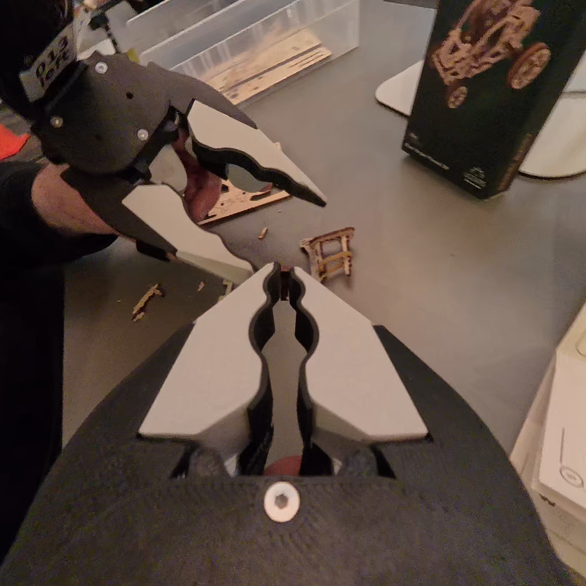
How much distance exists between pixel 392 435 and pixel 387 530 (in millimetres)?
20

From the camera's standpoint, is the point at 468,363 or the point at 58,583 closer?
the point at 58,583

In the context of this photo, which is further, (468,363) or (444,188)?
(444,188)

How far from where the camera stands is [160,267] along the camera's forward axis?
0.931 feet

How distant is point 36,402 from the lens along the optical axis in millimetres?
236

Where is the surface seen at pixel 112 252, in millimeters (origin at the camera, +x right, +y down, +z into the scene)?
(-196, -43, 317)

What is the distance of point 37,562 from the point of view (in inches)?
1.74

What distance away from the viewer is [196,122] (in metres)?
0.180

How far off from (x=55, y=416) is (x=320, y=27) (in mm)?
510

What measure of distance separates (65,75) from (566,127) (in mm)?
342

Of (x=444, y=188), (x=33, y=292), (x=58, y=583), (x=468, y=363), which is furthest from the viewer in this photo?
(x=33, y=292)

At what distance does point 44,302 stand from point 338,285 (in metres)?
0.294

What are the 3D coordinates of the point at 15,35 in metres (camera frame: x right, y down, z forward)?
(-0.103, -0.095, 0.109)

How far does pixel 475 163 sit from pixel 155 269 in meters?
0.278

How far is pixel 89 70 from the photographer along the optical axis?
0.164m

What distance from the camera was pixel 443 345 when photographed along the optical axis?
0.585 feet

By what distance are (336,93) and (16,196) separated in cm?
34.6

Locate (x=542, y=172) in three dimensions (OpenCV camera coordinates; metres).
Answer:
(0.180, -0.086, 0.221)

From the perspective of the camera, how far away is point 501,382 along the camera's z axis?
0.160m

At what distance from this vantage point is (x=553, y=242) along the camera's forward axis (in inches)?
7.67

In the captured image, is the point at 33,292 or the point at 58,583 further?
the point at 33,292

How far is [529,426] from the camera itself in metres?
0.146

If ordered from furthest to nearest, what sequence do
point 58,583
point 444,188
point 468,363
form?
point 444,188 > point 468,363 > point 58,583
